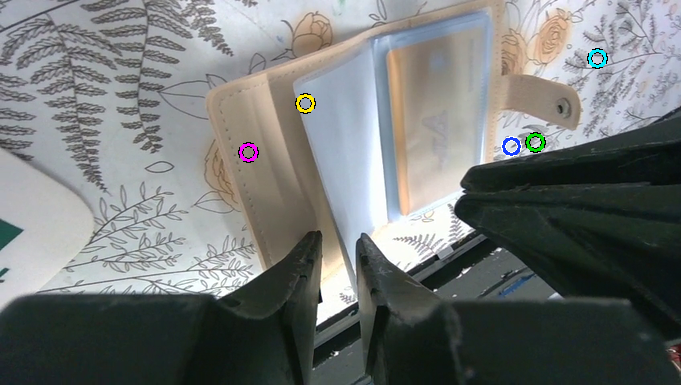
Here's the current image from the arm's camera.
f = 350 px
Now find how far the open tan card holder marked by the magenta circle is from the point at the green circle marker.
20.2 cm
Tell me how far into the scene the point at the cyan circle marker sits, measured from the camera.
23.0 cm
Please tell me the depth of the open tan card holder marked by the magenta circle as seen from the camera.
12.4 cm
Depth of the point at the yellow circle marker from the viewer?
12.1 cm
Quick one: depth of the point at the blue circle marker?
22.6 cm
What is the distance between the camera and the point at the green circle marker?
23.6 cm
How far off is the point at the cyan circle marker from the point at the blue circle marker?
8.6 cm
